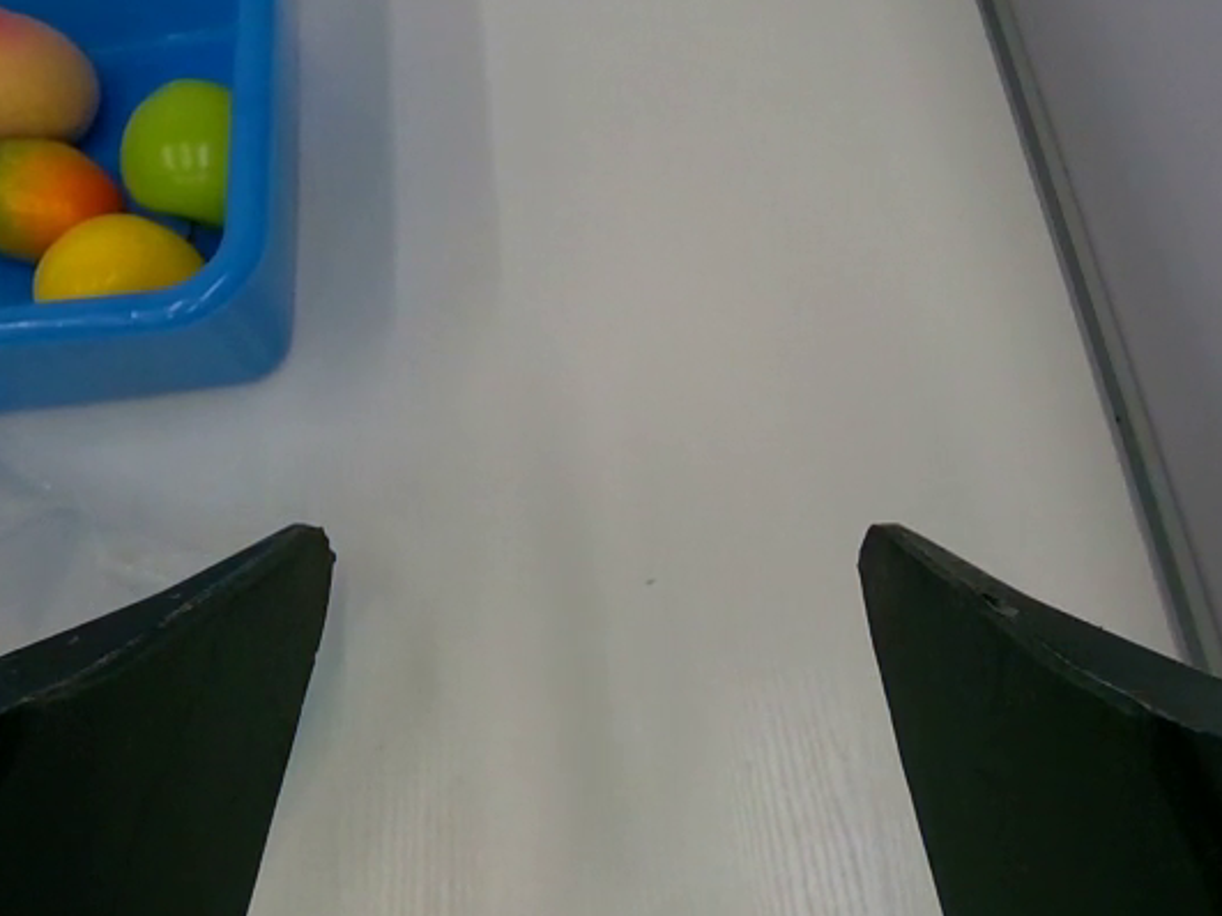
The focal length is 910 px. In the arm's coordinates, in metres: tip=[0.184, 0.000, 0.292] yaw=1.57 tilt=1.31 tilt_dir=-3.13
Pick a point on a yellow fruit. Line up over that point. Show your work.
Yellow fruit: at (116, 254)
Spot straight below the gripper: (618, 726)
Offset right in the picture ≈ -0.229 m
Offset up in the picture ≈ 0.197 m
Picture right, in the arm's axes = (cos(yaw), sin(yaw)) = (cos(1.57), sin(1.57)) = (0.001, 1.000)
Picture up, in the arm's axes = (-sin(yaw), cos(yaw)) = (-1.000, 0.001)
Move = offset right × picture right + offset up × picture up = -0.229 × (0.001, 1.000) + 0.197 × (-1.000, 0.001) = (-0.197, -0.229) m
Goal = tip + move = (0.184, 0.000) + (-0.197, -0.229) = (-0.013, -0.229) m
Length of the move = √((-0.197)² + (-0.229)²) = 0.302 m
Lined up before the move (within 0.02 m)? 0.302 ≥ 0.02, so no
